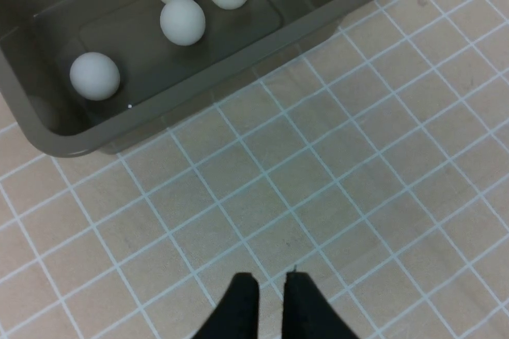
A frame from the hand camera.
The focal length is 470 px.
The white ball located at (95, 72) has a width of 3.9 cm.
